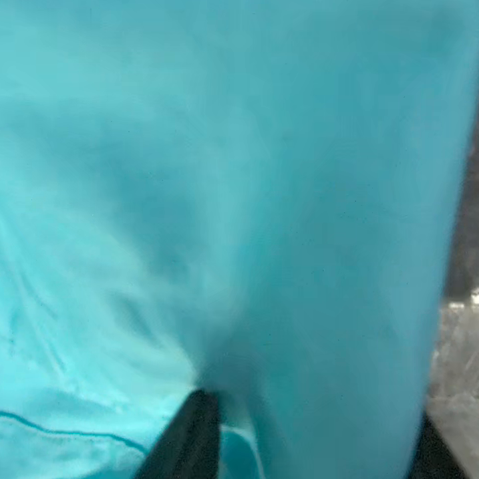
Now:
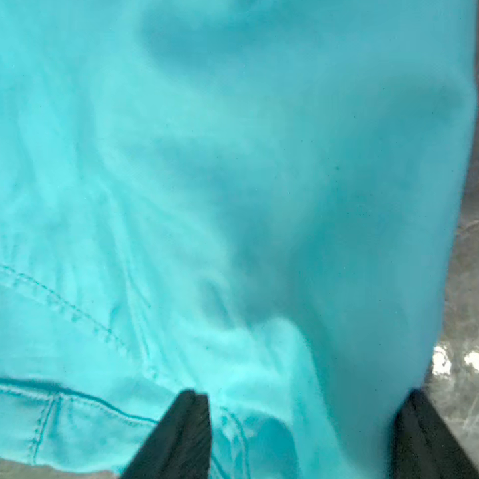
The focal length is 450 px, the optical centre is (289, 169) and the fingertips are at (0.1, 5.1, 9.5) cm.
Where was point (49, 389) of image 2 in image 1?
out of view
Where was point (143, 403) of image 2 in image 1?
[67, 417]
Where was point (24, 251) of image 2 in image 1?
out of view
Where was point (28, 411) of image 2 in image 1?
out of view
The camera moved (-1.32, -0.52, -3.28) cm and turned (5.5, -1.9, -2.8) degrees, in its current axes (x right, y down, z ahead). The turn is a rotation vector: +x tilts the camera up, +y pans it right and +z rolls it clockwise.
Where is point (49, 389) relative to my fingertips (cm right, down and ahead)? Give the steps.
Match in image 1: out of view, so can't triangulate
Estimated depth ≈ 17.7 cm
Right of the camera ≈ -9.5 cm
Down from the camera ≈ 8.1 cm
From the fingertips = (right, down, depth) - fingertips = (-9.5, 8.1, 17.7) - (0.1, 5.1, 9.5) = (-9.6, 3.0, 8.2) cm
Would the fingertips close on that exact spot? no
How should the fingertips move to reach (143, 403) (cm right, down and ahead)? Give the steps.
Match in image 1: (67, 417)
Lens distortion: small
Corrected for the turn = (67, 417) rotated by (-5.5, 1.9, 2.8) degrees = (60, 460)
Parallax in x = 60 - 143 = -83 px
Pixels from centre = 60 - 289 = -229 px
Depth = (focal length * move right - pixels from centre * move ahead) / parallax = (450 * (-1.32) - (-229) * (-3.28)) / (-83) = (-594 - 751.12) / (-83) = -1345.12 / (-83) = 16.2 cm
Right of the camera ≈ -5.2 cm
Down from the camera ≈ 7.8 cm
From the fingertips = (right, down, depth) - fingertips = (-5.2, 7.8, 16.2) - (0.1, 5.1, 9.5) = (-5.3, 2.7, 6.7) cm
Would the fingertips close on that exact spot? no
